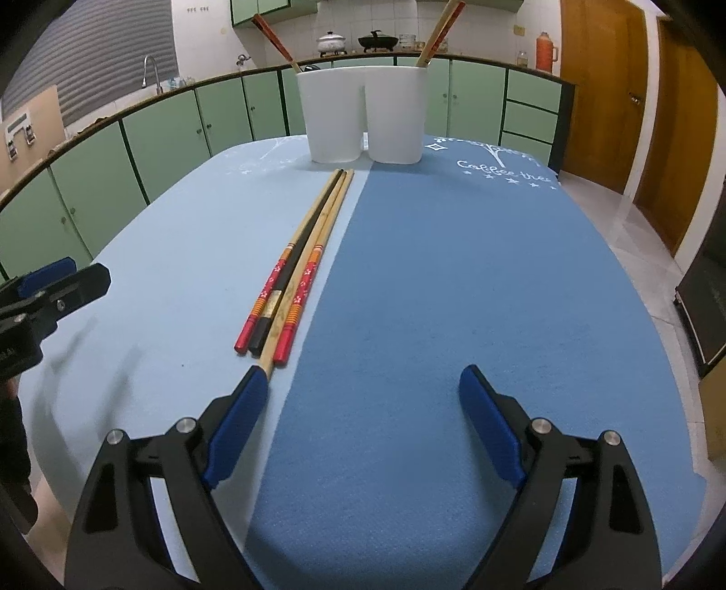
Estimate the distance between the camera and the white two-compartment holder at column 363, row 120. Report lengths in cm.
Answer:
28.4 cm
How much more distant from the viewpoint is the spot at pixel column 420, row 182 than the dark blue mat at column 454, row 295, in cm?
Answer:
10.9 cm
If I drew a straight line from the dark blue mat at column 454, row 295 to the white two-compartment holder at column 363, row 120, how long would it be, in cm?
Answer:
25.1 cm
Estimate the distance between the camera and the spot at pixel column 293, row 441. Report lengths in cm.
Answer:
10.2 cm
